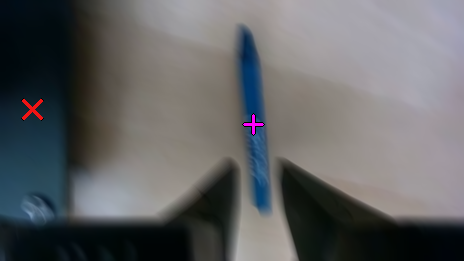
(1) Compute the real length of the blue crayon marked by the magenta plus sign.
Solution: 3.5 inches.
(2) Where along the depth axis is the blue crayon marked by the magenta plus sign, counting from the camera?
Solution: 4.1 inches.
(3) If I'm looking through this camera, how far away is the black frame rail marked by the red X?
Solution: 3.3 inches.
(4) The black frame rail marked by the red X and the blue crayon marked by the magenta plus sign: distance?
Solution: 3.3 inches.
